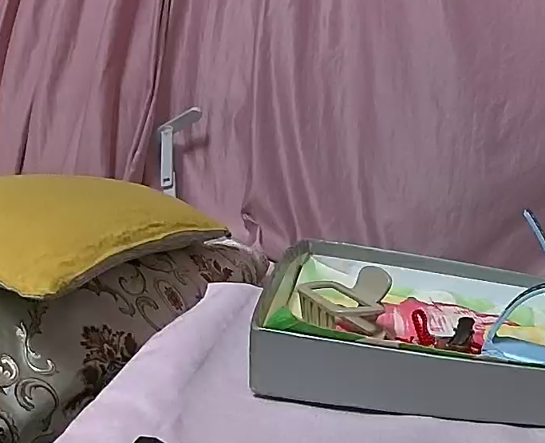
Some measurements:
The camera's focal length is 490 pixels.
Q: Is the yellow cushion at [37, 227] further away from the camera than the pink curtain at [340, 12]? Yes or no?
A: no
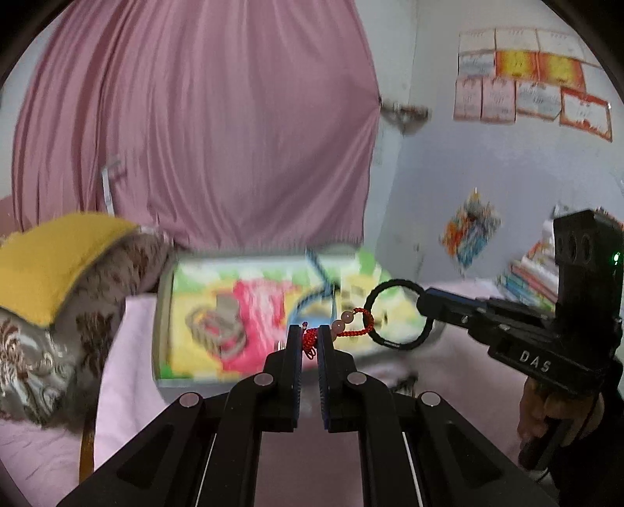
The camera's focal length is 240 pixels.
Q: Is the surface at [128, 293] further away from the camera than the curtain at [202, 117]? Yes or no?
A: no
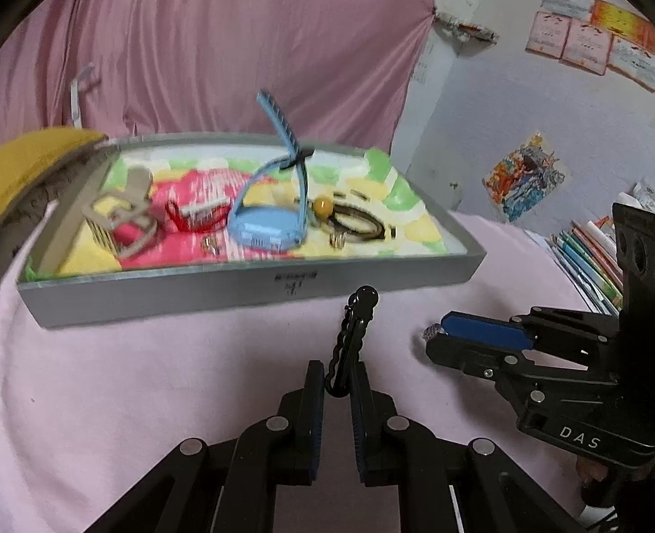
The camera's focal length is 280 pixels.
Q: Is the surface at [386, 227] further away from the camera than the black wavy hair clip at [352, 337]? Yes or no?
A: yes
